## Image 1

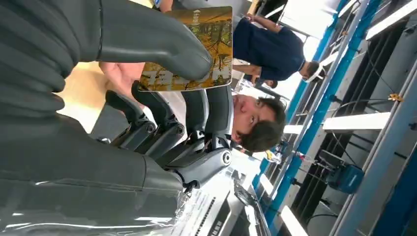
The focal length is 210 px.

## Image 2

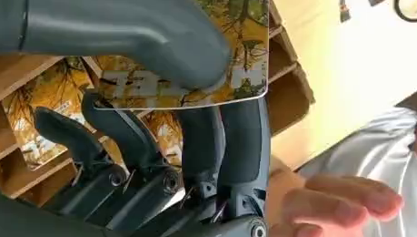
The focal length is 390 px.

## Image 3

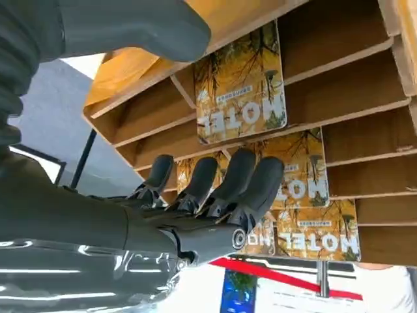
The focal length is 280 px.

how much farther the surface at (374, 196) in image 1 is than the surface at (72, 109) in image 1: 1.35 m
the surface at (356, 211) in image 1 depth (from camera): 1.90 m
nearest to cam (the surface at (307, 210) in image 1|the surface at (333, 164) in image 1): the surface at (333, 164) in image 1
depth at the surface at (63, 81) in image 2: 0.24 m
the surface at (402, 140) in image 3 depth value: 0.13 m
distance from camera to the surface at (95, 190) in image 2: 0.16 m
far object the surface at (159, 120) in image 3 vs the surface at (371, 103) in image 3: the surface at (159, 120) in image 3
